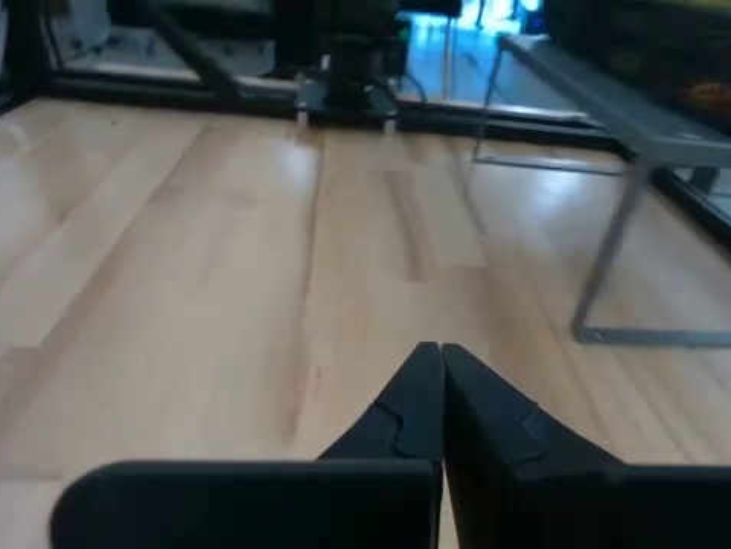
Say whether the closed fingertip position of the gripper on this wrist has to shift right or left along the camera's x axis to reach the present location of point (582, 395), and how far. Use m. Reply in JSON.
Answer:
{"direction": "right", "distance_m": 0.106}

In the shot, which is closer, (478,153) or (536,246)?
(536,246)

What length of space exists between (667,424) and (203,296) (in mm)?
285

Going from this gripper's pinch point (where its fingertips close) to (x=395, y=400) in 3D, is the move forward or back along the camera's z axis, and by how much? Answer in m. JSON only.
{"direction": "back", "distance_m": 0.033}

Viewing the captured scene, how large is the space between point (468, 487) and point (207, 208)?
1.243 feet

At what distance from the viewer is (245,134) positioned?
0.565m

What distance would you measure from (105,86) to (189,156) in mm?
203

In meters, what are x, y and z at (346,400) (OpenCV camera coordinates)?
(-0.009, 0.066, 0.259)

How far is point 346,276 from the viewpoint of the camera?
0.352m

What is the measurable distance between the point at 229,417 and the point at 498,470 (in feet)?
0.670

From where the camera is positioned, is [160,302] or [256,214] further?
[256,214]

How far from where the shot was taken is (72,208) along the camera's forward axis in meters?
0.399

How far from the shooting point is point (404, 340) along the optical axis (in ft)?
0.988

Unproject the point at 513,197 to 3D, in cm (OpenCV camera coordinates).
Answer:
(15.2, -7.8, 49.5)

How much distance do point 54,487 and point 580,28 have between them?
1.550 feet

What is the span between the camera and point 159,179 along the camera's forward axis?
17.85 inches

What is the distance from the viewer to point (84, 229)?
373mm

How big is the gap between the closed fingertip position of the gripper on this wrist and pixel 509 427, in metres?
0.042

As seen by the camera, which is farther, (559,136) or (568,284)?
(559,136)

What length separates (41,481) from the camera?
0.693 ft

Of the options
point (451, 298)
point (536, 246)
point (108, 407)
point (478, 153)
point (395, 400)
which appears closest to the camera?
point (395, 400)

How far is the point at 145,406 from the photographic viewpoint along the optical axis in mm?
246

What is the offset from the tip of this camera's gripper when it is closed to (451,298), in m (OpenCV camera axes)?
(0.042, -0.003, 0.234)

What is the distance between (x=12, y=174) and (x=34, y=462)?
1.031 feet

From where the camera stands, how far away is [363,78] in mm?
608

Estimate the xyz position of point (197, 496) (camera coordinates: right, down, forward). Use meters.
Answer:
(-0.011, 0.015, 0.034)

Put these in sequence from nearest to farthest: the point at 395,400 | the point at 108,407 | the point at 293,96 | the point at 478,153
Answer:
the point at 395,400, the point at 108,407, the point at 478,153, the point at 293,96
